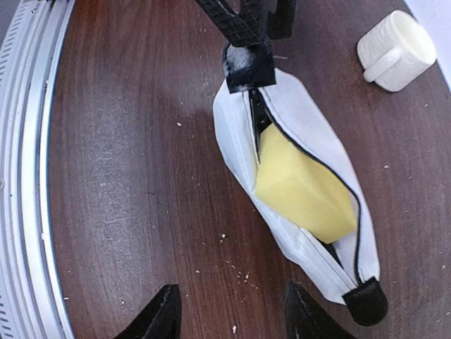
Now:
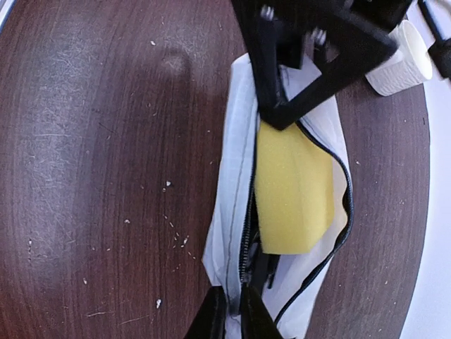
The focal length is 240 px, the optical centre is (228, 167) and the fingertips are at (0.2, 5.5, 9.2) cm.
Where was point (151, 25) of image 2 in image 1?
[173, 108]
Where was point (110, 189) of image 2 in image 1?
[178, 251]
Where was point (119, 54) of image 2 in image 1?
[155, 141]
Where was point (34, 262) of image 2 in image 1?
[128, 316]
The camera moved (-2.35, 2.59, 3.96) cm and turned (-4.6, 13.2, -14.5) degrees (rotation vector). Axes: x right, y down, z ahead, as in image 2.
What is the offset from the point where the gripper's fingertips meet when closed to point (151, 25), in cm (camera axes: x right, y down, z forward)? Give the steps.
Same point in image 1: (173, 108)
Lens distortion: too large to triangulate
Estimated depth ≈ 18.1 cm
Right of the camera ≈ -6.9 cm
Down from the camera ≈ -12.7 cm
From the fingertips = (right, down, depth) − fingertips = (-6.9, -12.7, 18.1) − (0.2, 5.5, 9.2) = (-7.1, -18.2, 8.9) cm
Between the fingers? no
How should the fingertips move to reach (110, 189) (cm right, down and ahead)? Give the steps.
Same point in image 1: (178, 251)
Lens distortion: too large to triangulate
Estimated depth ≈ 16.7 cm
Right of the camera ≈ -9.1 cm
Down from the camera ≈ 1.7 cm
From the fingertips = (right, down, depth) − fingertips = (-9.1, 1.7, 16.7) − (0.2, 5.5, 9.2) = (-9.3, -3.8, 7.5) cm
Between the fingers? no
